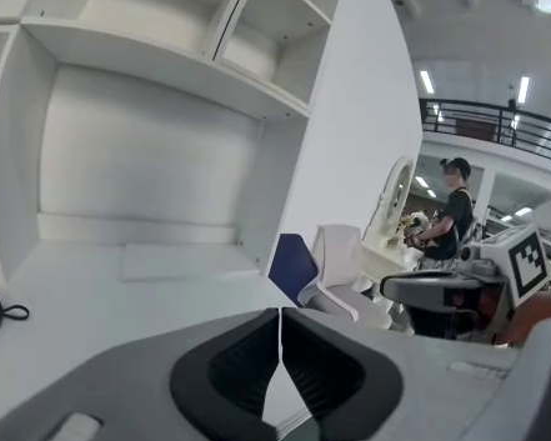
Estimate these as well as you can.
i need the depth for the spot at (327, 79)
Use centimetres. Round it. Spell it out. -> Seventy-three centimetres.
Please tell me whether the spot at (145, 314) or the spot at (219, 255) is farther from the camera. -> The spot at (219, 255).
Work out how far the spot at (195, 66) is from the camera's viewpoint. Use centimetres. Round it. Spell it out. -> Thirty-one centimetres.
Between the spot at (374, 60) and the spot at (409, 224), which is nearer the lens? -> The spot at (374, 60).
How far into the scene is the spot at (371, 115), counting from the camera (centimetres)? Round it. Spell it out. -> One hundred two centimetres.
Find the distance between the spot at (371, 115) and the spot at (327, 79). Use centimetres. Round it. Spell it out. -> Forty-six centimetres.
